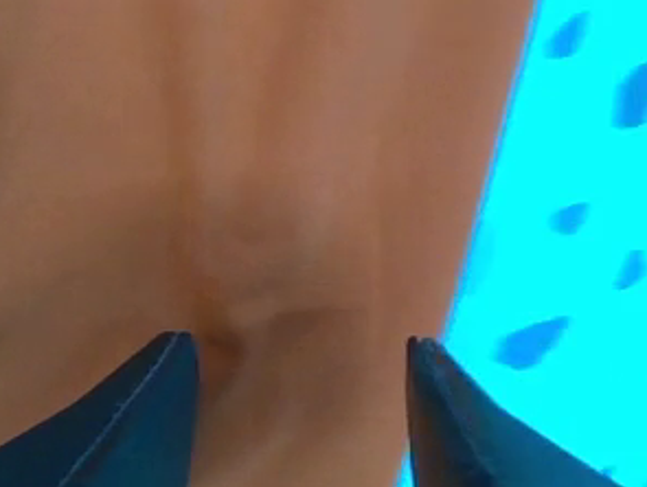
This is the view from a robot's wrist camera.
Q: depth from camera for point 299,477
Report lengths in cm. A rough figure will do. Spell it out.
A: eighteen centimetres
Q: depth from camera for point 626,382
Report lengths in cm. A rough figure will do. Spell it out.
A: twenty-one centimetres
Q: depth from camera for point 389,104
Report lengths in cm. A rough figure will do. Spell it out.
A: sixteen centimetres
